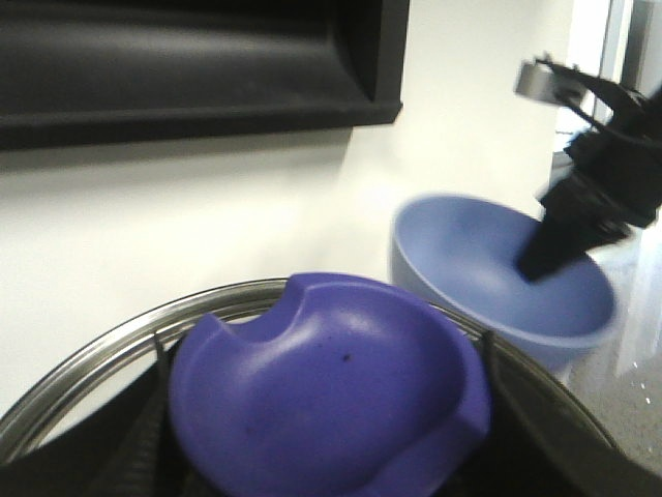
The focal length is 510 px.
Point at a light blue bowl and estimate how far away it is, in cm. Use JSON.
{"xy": [486, 269], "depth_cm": 37.9}
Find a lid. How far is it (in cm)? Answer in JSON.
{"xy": [331, 393], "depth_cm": 9.3}
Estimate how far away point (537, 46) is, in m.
0.699
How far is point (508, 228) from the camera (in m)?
0.375
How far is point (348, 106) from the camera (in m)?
0.466
